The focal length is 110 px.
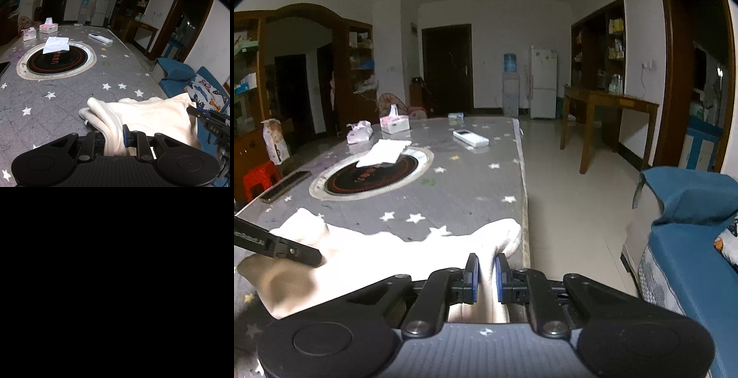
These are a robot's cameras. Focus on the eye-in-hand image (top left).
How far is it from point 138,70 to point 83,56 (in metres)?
0.211

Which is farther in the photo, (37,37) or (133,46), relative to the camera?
(133,46)

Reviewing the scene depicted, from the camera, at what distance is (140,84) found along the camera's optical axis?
12.84 inches

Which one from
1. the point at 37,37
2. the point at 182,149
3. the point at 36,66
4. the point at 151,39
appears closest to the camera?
the point at 182,149

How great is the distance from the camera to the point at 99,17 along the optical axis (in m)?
3.193

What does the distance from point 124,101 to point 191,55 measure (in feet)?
5.928

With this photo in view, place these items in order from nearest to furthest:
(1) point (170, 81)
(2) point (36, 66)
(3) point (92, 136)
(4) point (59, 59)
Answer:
(3) point (92, 136) → (2) point (36, 66) → (4) point (59, 59) → (1) point (170, 81)

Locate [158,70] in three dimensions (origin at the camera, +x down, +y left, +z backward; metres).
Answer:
(-0.327, -0.466, -1.057)

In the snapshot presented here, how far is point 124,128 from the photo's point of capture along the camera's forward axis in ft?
0.417

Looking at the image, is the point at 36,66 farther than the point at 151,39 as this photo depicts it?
No

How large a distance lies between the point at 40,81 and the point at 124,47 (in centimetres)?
45.8

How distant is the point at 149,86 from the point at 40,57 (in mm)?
405

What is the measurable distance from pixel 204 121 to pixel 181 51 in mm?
3469

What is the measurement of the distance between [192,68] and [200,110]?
1692mm

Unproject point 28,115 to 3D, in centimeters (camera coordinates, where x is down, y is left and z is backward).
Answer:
(2.8, 17.6, -16.1)

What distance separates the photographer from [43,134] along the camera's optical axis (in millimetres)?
151

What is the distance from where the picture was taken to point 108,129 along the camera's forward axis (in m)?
0.124

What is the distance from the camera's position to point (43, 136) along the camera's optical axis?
0.149 metres

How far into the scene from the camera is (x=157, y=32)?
186.3 cm

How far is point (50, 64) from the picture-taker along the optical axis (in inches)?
11.07

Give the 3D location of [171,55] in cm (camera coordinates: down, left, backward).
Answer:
(-137.2, -164.3, -264.2)

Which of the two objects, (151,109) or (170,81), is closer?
(151,109)

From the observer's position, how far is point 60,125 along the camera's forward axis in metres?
0.174
